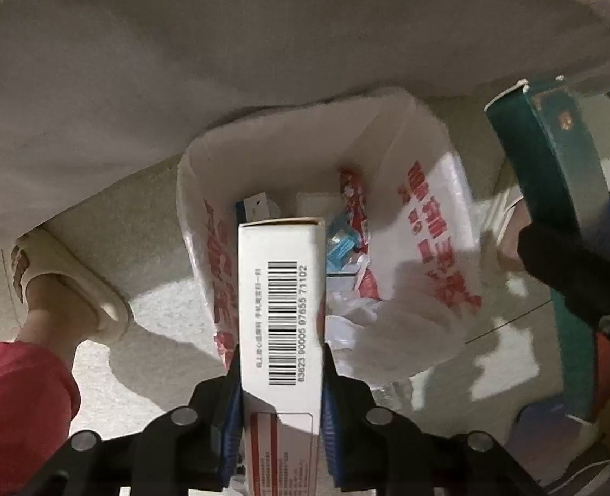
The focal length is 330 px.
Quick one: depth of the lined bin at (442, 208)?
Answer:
About 282 mm.
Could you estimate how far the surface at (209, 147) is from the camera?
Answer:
About 245 mm.
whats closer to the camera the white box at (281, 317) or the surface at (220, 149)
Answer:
The white box at (281, 317).
